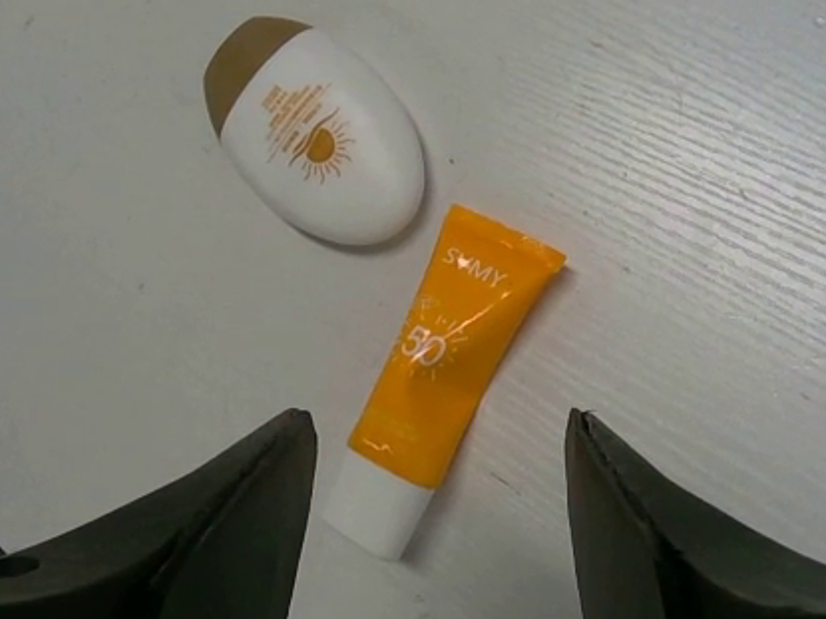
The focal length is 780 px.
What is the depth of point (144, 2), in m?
0.33
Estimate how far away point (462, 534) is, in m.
0.27
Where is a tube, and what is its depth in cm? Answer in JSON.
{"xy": [486, 275], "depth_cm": 25.1}
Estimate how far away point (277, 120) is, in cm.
27.5
